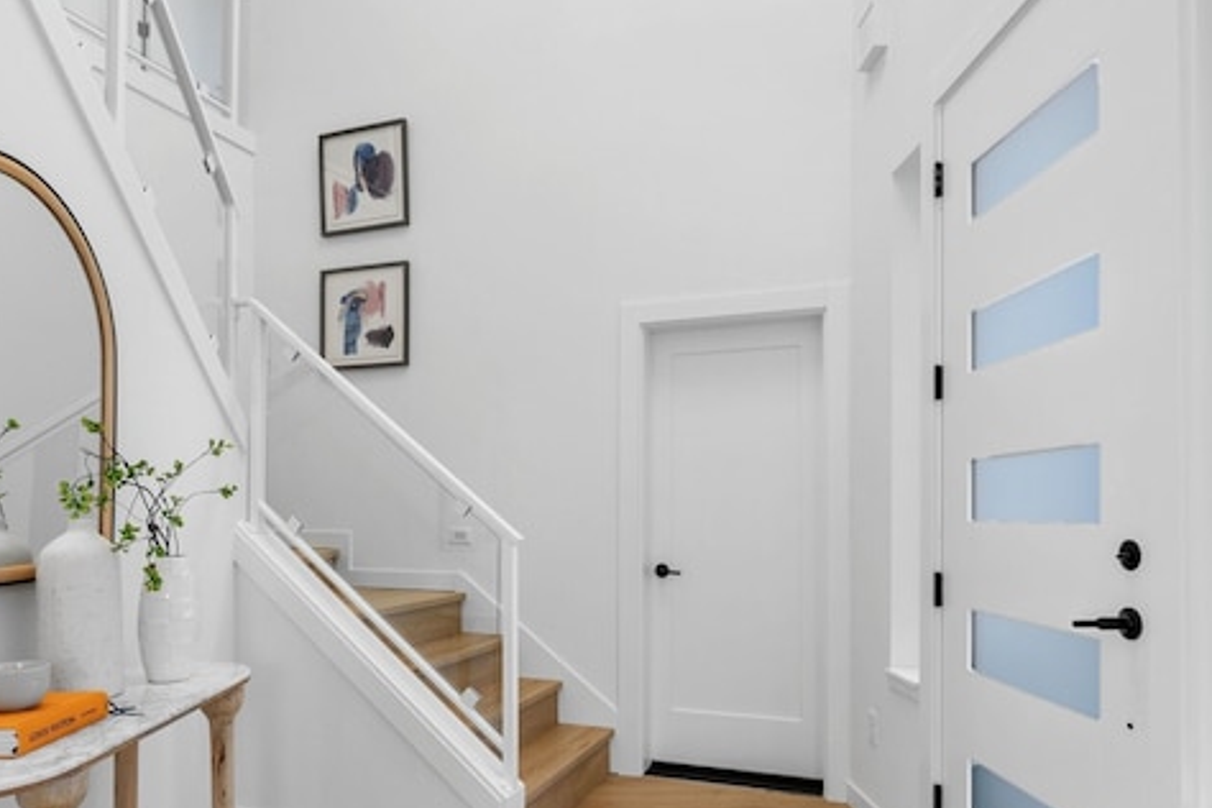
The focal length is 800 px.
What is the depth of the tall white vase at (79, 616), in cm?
168.3
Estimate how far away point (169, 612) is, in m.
1.928
